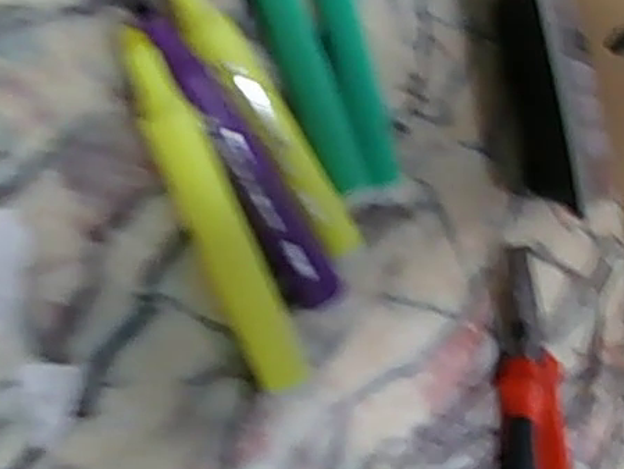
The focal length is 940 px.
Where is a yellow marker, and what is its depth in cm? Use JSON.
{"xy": [206, 28], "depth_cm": 27.8}
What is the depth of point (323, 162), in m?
0.323
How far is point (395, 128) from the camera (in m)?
0.383
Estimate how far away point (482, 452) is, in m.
0.407
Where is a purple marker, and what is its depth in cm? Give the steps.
Position in the image: (305, 274)
Opposite edges: (166, 19), (322, 305)
Apparent span = √((322 − 166)² + (305 − 19)²) = 326 px
Actual span ≈ 10.5 cm
Distance = focal length × actual span ÷ apparent span = 940 × 10.5 ÷ 326 = 30.3 cm
